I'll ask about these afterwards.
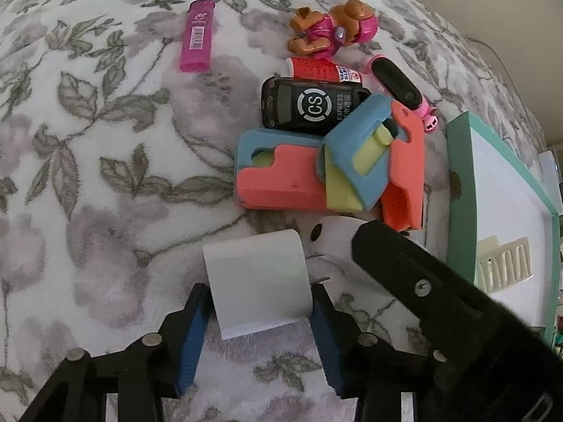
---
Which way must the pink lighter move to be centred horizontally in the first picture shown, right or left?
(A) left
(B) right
B
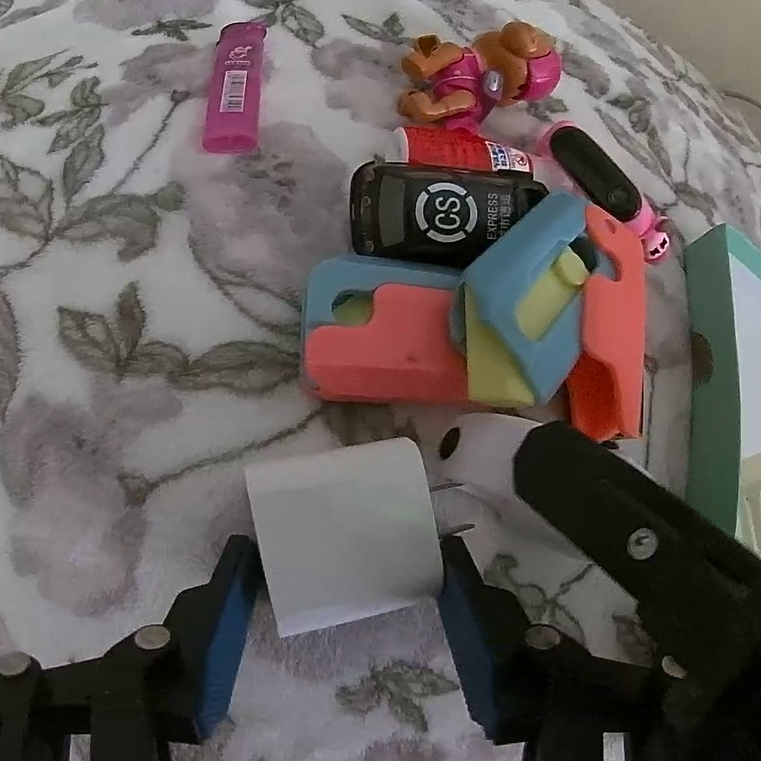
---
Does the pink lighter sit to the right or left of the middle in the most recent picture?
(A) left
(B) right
A
